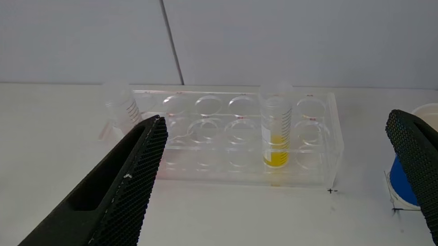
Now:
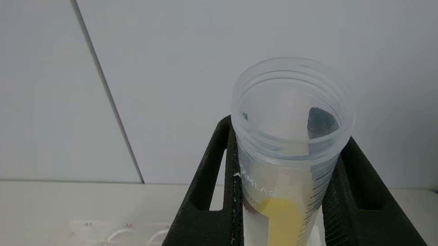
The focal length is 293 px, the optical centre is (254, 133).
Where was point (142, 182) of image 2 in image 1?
[182, 84]
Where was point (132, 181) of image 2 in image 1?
[175, 83]
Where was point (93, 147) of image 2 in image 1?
[141, 46]
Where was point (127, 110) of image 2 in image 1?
[171, 6]
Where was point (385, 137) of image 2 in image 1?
[396, 31]
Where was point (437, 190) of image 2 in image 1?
out of view
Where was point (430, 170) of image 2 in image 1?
out of view
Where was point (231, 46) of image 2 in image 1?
out of view
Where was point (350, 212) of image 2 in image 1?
on the gripper
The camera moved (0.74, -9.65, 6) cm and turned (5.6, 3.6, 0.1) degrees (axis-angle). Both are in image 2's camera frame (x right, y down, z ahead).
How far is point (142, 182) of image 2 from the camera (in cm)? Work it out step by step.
Match in image 1: (182, 84)
Lens distortion: small
Corrected for the turn = (182, 84) rotated by (-5.6, -3.6, -0.1) degrees = (163, 113)
Shift in y = 113 - 182 = -69 px
Pixels from centre = 113 - 133 = -20 px
Depth = (focal length × move down - pixels from centre × move ahead) / shift = (293 × (-9.65) - (-20) × 6) / (-69) = (-2827.45 - (-120)) / (-69) = -2707.45 / (-69) = 39.2 cm
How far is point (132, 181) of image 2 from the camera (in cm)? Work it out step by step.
Match in image 1: (175, 83)
Lens distortion: small
Corrected for the turn = (175, 83) rotated by (-5.6, -3.6, -0.1) degrees = (156, 112)
Shift in y = 112 - 181 = -69 px
Pixels from centre = 112 - 133 = -21 px
Depth = (focal length × move down - pixels from centre × move ahead) / shift = (293 × (-9.65) - (-21) × 6) / (-69) = (-2827.45 - (-126)) / (-69) = -2701.45 / (-69) = 39.2 cm
